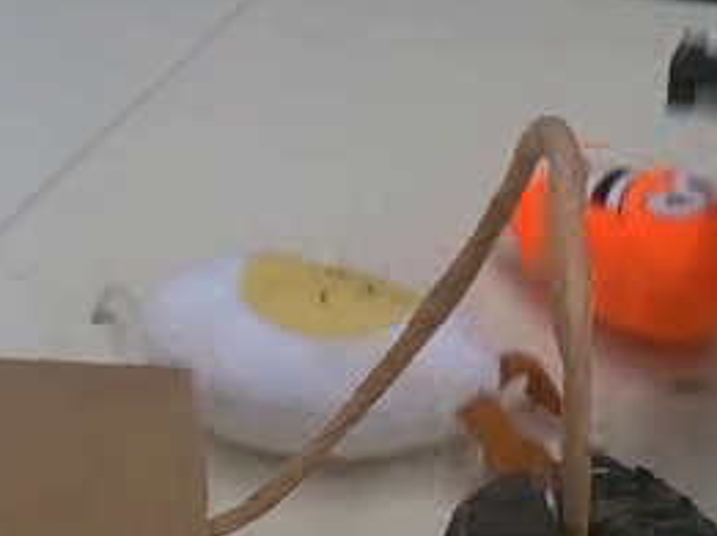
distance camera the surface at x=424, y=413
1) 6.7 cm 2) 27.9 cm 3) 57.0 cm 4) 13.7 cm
2
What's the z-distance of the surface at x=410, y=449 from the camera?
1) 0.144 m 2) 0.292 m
2
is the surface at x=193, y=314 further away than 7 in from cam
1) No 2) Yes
2
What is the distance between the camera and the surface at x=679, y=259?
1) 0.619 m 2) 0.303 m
2
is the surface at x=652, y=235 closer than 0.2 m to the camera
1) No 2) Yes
1
